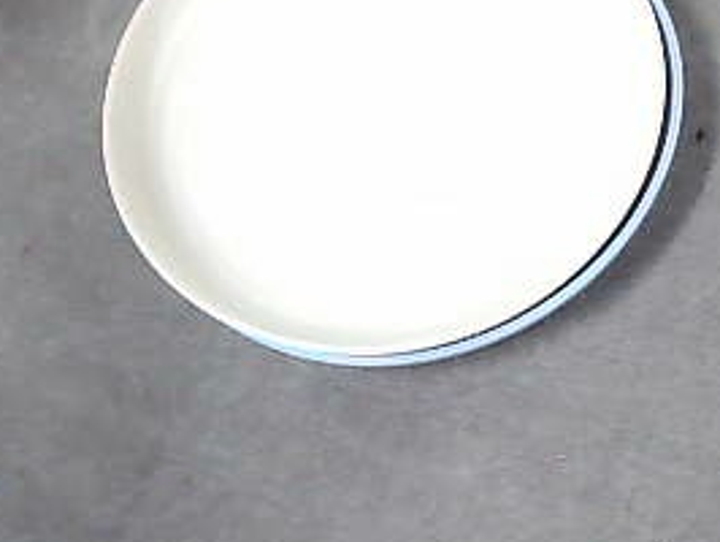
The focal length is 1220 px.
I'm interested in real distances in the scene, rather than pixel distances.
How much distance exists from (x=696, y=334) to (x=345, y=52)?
0.17 meters

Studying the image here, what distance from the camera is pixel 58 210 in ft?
1.61

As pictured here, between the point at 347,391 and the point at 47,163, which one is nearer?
the point at 347,391

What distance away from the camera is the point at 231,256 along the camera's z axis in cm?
44.7

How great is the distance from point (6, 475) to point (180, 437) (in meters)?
0.07

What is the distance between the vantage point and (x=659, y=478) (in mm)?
380

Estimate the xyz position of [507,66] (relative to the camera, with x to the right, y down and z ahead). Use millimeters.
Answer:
(56, -77, 458)

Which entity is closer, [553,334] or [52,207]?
[553,334]

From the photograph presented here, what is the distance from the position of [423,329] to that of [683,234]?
95 millimetres

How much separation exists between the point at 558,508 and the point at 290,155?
167 millimetres

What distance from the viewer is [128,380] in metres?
0.45

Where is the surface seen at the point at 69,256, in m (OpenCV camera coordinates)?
(-0.114, -0.006, 0.481)

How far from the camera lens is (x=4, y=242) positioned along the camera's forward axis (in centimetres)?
49.2

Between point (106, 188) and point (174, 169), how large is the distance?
37mm

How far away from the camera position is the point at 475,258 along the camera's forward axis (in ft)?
1.40

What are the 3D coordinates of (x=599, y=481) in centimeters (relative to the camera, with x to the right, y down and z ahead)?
(7.6, 6.7, 38.5)

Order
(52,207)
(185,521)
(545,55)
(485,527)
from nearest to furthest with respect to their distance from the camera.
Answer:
(485,527) → (185,521) → (545,55) → (52,207)

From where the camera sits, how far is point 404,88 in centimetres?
46.4

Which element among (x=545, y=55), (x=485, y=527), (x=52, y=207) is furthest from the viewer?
(x=52, y=207)

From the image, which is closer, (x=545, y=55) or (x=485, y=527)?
(x=485, y=527)

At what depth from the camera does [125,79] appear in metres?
0.48

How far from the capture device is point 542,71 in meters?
0.45

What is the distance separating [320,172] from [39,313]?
122mm
